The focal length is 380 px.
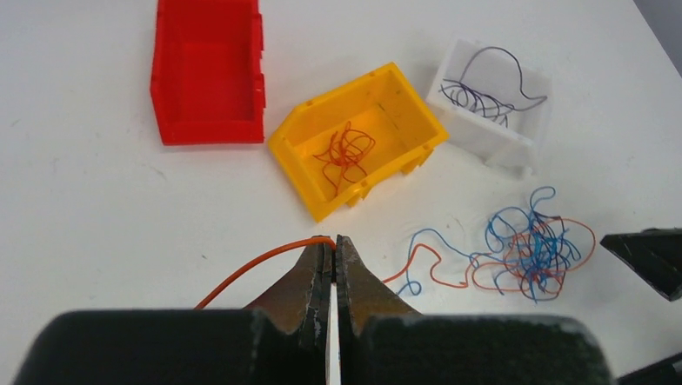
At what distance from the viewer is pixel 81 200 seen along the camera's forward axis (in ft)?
1.433

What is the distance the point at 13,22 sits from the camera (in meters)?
0.503

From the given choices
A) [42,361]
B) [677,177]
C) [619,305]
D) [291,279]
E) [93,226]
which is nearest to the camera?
[42,361]

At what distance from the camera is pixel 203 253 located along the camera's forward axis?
1.430 ft

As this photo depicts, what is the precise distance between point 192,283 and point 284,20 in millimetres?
395

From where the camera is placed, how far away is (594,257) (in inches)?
19.77

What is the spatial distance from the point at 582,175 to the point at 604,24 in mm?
307

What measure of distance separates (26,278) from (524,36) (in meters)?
0.763

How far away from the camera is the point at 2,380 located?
1.210 ft

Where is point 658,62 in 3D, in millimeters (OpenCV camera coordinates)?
(540, -222, 641)

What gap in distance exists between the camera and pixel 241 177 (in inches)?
18.60

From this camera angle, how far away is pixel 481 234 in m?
0.492

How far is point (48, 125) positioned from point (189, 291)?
27.6cm

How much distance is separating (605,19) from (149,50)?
748mm

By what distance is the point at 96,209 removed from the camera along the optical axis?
1.429 feet

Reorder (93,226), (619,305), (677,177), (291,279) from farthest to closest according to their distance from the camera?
1. (677,177)
2. (619,305)
3. (93,226)
4. (291,279)

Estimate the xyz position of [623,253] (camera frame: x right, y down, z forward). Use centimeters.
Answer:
(27.6, 6.0, 36.5)

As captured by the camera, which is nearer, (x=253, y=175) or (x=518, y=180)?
(x=253, y=175)

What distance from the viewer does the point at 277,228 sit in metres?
0.458

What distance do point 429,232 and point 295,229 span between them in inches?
6.70

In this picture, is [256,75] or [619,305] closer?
[256,75]

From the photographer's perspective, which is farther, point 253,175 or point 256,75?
point 253,175

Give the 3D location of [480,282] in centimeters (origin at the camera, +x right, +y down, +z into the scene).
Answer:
(17.5, 11.2, 47.0)
